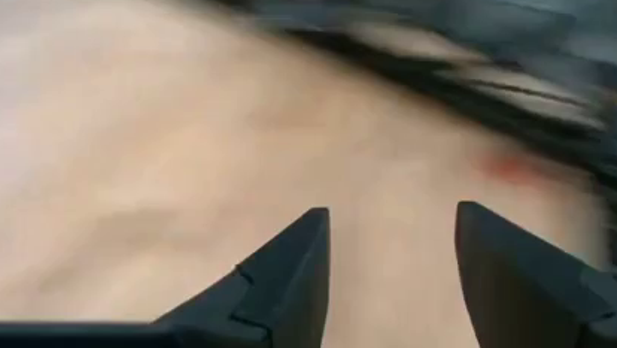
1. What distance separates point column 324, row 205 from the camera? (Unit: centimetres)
Estimated at 44.0 centimetres.
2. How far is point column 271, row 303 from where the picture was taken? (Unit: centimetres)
Its depth is about 6.4 centimetres.
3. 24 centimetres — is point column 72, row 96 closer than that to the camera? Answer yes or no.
no
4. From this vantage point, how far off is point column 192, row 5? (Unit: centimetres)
Point column 192, row 5 sits about 62.8 centimetres away.
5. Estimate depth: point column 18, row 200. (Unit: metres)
Somewhere near 0.385 metres.
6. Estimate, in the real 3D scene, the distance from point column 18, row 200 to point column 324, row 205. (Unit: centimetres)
roughly 23.8 centimetres
